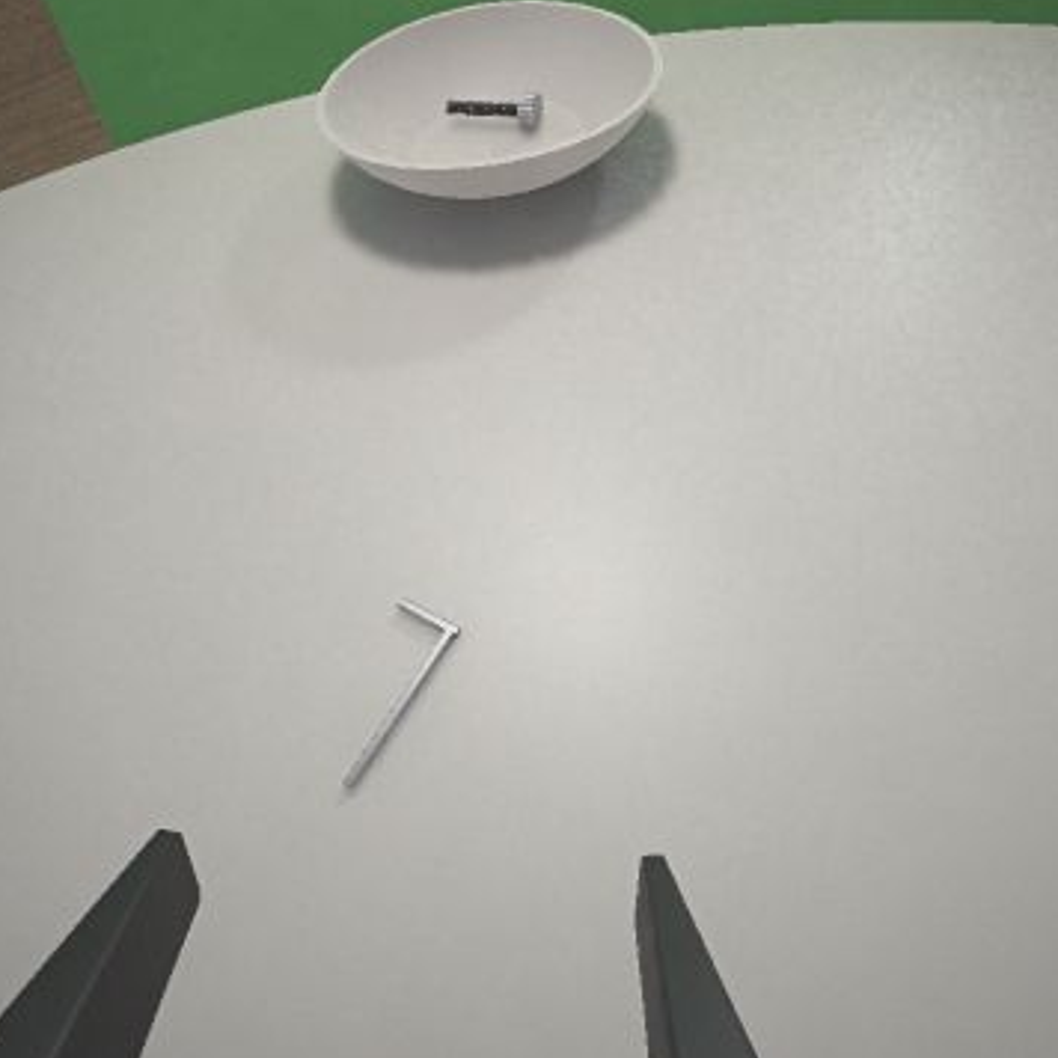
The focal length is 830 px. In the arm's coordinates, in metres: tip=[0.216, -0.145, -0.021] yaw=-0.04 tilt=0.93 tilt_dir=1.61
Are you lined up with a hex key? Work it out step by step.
Hex key: pixel (411, 690)
Spot straight below the gripper: (488, 915)
Offset right in the image ~ -0.018 m
Offset up in the image ~ 0.050 m
Image right, in the arm's axes = (cos(yaw), sin(yaw)) = (cos(-0.04), sin(-0.04)) = (0.999, -0.040)
Image up, in the arm's axes = (-sin(yaw), cos(yaw)) = (0.040, 0.999)
Move = offset right * image right + offset up * image up = -0.018 * (0.999, -0.040) + 0.050 * (0.040, 0.999) = (-0.016, 0.051) m
New position = tip + move = (0.216, -0.145) + (-0.016, 0.051) = (0.200, -0.094) m
Length of the move = sqrt((-0.016)**2 + 0.051**2) = 0.053 m
Lined up (within 0.02 m)? 0.053 >= 0.02, so no
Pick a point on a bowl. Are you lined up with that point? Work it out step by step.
Bowl: pixel (491, 63)
Spot straight below the gripper: (488, 915)
Offset right in the image ~ -0.009 m
Offset up in the image ~ 0.307 m
Image right, in the arm's axes = (cos(yaw), sin(yaw)) = (cos(-0.04), sin(-0.04)) = (0.999, -0.040)
Image up, in the arm's axes = (-sin(yaw), cos(yaw)) = (0.040, 0.999)
Move = offset right * image right + offset up * image up = -0.009 * (0.999, -0.040) + 0.307 * (0.040, 0.999) = (0.003, 0.307) m
New position = tip + move = (0.216, -0.145) + (0.003, 0.307) = (0.219, 0.162) m
Length of the move = sqrt(0.003**2 + 0.307**2) = 0.307 m
Lined up (within 0.02 m)? 0.307 >= 0.02, so no
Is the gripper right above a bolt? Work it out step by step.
Bolt: pixel (527, 108)
Spot straight below the gripper: (488, 915)
Offset right in the image ~ 0.007 m
Offset up in the image ~ 0.262 m
Image right, in the arm's axes = (cos(yaw), sin(yaw)) = (cos(-0.04), sin(-0.04)) = (0.999, -0.040)
Image up, in the arm's axes = (-sin(yaw), cos(yaw)) = (0.040, 0.999)
Move = offset right * image right + offset up * image up = 0.007 * (0.999, -0.040) + 0.262 * (0.040, 0.999) = (0.017, 0.261) m
New position = tip + move = (0.216, -0.145) + (0.017, 0.261) = (0.233, 0.116) m
Length of the move = sqrt(0.017**2 + 0.261**2) = 0.262 m
Lined up (within 0.02 m)? 0.262 >= 0.02, so no
